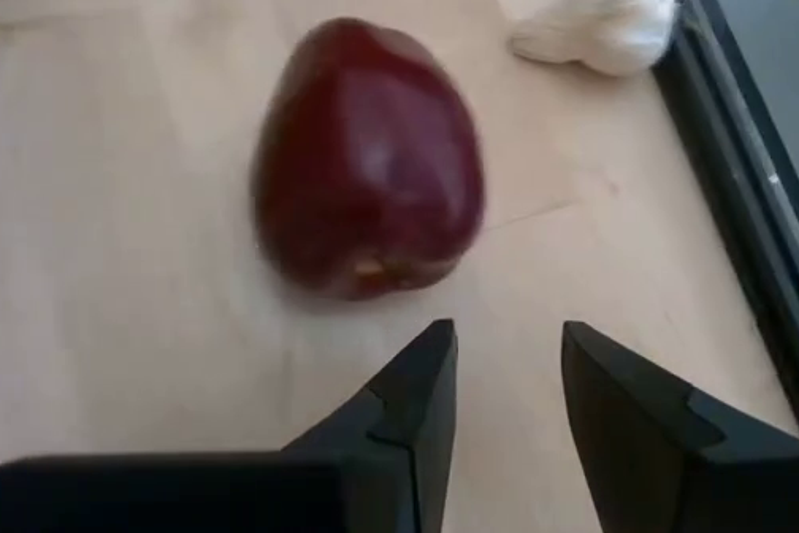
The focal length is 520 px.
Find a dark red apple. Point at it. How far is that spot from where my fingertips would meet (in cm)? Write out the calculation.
Where the fingertips would meet: at (512, 344), depth: about 10.9 cm
Dark red apple: at (368, 175), depth: about 13.0 cm
Ahead = object depth - fingertip depth = 13.0 - 10.9 = 2.1 cm
Right of the fingertips: about -3.4 cm
Down from the fingertips: about -3.9 cm
Straight-line distance = sqrt(ahead^2 + right^2 + down^2) = sqrt(2.1^2 + (-3.4)^2 + (-3.9)^2) = 5.6 cm
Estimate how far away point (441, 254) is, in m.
0.149
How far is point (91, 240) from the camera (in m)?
0.165
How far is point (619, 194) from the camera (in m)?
0.226
